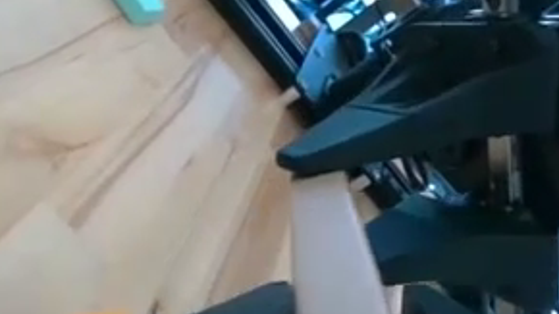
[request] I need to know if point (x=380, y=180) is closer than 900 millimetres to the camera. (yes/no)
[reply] yes
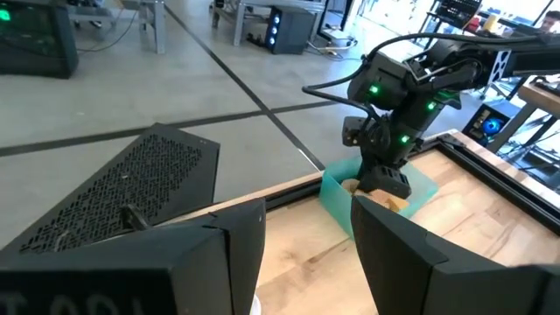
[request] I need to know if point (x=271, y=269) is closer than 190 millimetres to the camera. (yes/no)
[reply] no
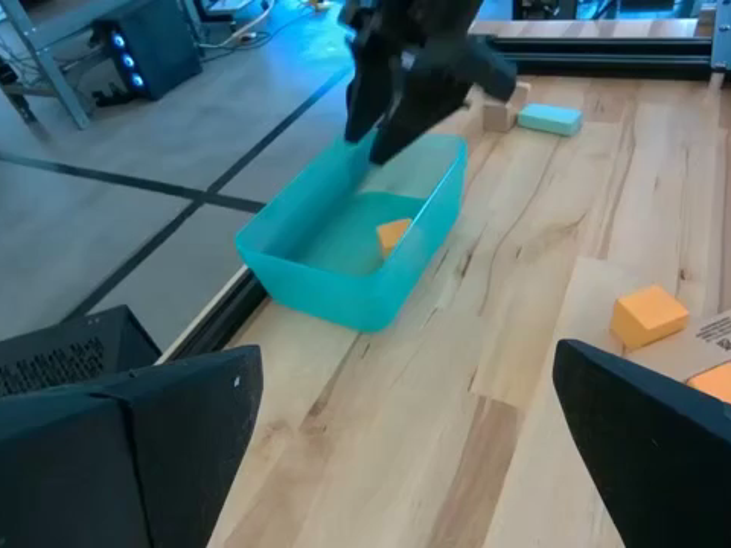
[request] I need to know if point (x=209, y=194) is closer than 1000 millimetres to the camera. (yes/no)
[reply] no
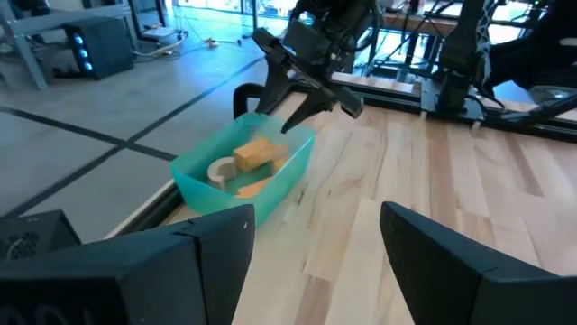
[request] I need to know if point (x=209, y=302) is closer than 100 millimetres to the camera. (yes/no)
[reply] yes
